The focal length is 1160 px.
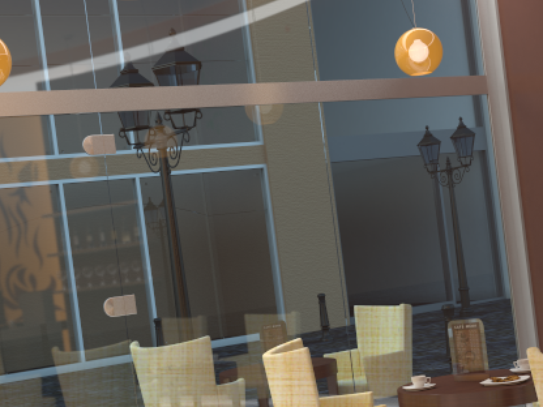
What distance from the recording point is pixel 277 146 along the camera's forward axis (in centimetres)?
781

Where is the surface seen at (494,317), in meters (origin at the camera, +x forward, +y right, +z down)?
(8.65, 1.67, 0.86)

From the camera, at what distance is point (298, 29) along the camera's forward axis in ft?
26.2

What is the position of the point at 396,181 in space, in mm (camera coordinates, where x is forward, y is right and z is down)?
(8303, 889, -151)

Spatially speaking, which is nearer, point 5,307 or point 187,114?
point 5,307

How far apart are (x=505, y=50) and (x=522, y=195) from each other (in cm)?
110

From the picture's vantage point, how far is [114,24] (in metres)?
7.28

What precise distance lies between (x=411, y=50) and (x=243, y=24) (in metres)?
1.23

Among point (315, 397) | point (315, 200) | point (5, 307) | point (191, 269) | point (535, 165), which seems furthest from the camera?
point (535, 165)

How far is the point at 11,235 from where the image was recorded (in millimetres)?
6780

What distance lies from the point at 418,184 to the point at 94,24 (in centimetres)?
264

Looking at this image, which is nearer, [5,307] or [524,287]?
[5,307]

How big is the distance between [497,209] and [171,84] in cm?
282

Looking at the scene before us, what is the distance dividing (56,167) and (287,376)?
2126mm

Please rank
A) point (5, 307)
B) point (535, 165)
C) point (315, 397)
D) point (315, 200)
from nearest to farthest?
point (315, 397), point (5, 307), point (315, 200), point (535, 165)

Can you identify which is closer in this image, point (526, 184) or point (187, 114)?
point (187, 114)

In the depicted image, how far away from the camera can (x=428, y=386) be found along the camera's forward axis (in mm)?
6113

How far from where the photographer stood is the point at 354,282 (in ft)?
26.3

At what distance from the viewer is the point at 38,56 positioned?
22.9ft

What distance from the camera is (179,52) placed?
7.50 metres

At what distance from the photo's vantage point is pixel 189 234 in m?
7.40

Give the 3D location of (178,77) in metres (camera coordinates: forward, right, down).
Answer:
(7.47, -0.60, -0.80)

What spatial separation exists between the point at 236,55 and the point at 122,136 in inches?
40.3
